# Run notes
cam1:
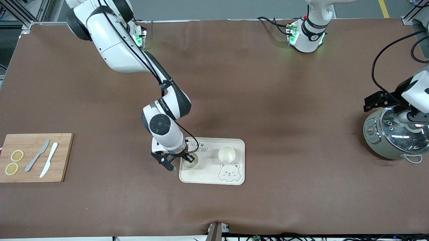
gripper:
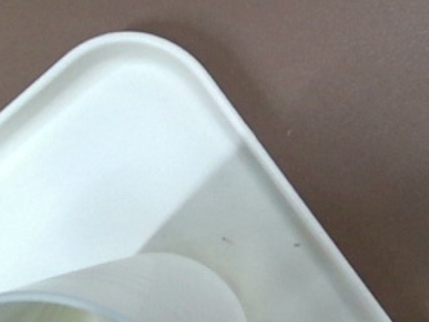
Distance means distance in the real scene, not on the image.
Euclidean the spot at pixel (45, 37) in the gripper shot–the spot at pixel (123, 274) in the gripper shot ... 0.092 m
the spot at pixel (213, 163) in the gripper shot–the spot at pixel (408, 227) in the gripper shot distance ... 0.066 m
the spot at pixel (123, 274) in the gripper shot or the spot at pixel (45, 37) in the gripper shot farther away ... the spot at pixel (45, 37) in the gripper shot
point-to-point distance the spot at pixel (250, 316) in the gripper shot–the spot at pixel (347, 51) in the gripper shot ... 0.092 m
